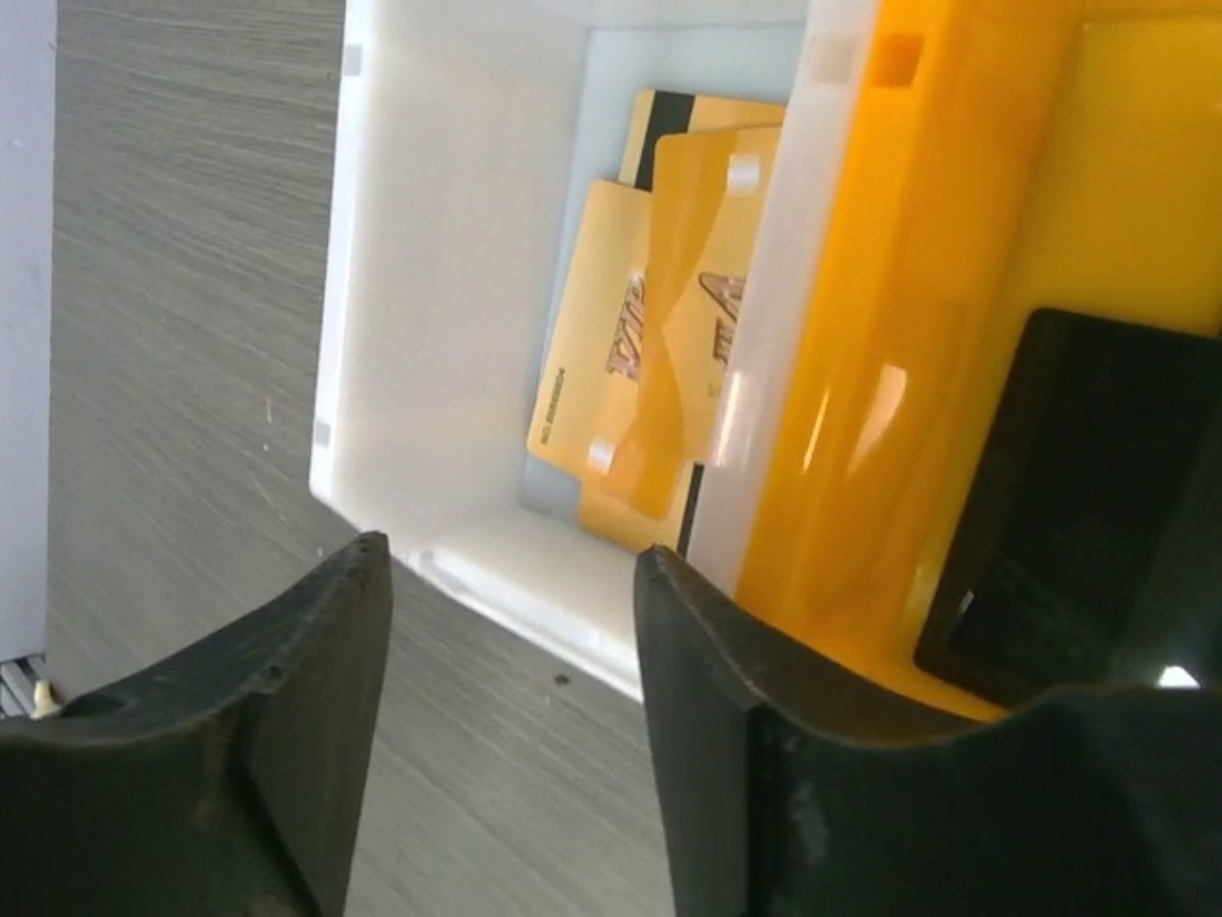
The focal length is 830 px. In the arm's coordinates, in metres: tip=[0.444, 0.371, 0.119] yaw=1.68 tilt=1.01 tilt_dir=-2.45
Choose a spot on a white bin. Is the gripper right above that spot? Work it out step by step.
White bin: at (491, 85)
Going straight down, the gripper lands at: (741, 500)
Gap right in the image ≈ -0.051 m
Gap up in the image ≈ 0.105 m
Image right, in the arm's axes = (cos(yaw), sin(yaw)) = (cos(1.68), sin(1.68)) = (-0.109, 0.994)
Image up, in the arm's axes = (-sin(yaw), cos(yaw)) = (-0.994, -0.109)
Move = gap right × image right + gap up × image up = -0.051 × (-0.109, 0.994) + 0.105 × (-0.994, -0.109) = (-0.099, -0.062) m
Goal = tip + move = (0.444, 0.371) + (-0.099, -0.062) = (0.345, 0.309) m
Length of the move = √((-0.099)² + (-0.062)²) = 0.117 m
Lined up (within 0.02 m)? 0.117 ≥ 0.02, so no
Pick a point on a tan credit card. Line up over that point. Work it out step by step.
Tan credit card: at (711, 172)
Going straight down, the gripper lands at: (741, 500)
Gap right in the image ≈ -0.008 m
Gap up in the image ≈ 0.084 m
Image right, in the arm's axes = (cos(yaw), sin(yaw)) = (cos(1.68), sin(1.68)) = (-0.109, 0.994)
Image up, in the arm's axes = (-sin(yaw), cos(yaw)) = (-0.994, -0.109)
Move = gap right × image right + gap up × image up = -0.008 × (-0.109, 0.994) + 0.084 × (-0.994, -0.109) = (-0.083, -0.017) m
Goal = tip + move = (0.444, 0.371) + (-0.083, -0.017) = (0.361, 0.354) m
Length of the move = √((-0.083)² + (-0.017)²) = 0.085 m
Lined up to begin with (within 0.02 m)? 0.085 ≥ 0.02, so no
